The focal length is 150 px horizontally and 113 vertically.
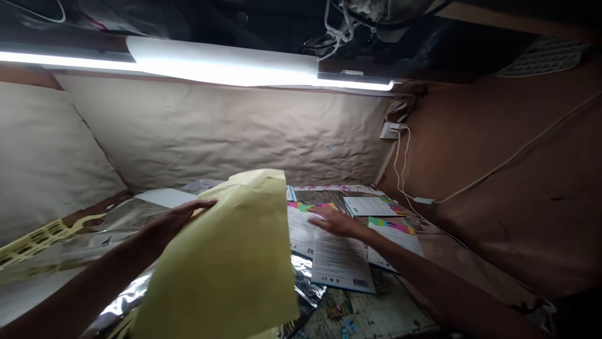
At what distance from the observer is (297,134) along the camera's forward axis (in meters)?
0.60

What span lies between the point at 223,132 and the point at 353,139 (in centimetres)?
53.7

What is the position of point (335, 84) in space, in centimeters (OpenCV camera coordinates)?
(10.4, -28.5, 37.2)

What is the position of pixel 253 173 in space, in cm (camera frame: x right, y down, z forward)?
(-9.0, 1.2, 32.8)

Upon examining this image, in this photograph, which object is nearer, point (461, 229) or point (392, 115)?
point (461, 229)

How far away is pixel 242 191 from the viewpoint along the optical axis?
0.950 feet

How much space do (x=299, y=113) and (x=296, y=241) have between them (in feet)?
1.84

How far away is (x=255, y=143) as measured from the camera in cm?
60.5

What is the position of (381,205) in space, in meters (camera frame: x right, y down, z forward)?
(0.361, 0.197, 0.610)

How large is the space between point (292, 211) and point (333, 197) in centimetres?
24.8

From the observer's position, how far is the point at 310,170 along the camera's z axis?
71.3 cm

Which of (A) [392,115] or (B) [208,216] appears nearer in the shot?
(B) [208,216]

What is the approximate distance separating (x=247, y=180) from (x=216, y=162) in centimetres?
40.0

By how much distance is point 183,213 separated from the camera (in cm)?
24.0

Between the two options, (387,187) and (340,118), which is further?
(387,187)

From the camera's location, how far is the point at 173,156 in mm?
583

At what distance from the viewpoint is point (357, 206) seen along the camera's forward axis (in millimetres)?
603

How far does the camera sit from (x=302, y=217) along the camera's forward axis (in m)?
0.49

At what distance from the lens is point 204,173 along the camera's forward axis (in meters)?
0.66

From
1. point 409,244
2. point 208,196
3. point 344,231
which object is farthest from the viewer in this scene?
point 409,244

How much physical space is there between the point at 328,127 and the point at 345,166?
0.915 feet

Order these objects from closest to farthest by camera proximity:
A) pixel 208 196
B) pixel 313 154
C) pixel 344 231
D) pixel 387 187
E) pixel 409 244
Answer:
pixel 208 196 < pixel 344 231 < pixel 409 244 < pixel 313 154 < pixel 387 187

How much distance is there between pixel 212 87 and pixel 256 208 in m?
0.50
